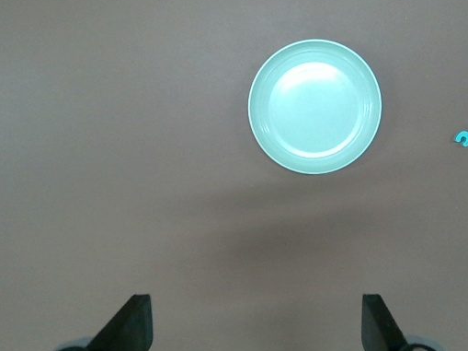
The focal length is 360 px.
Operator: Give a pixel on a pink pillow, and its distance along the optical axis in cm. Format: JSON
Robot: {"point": null, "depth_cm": null}
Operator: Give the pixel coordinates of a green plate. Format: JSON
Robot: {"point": [315, 106]}
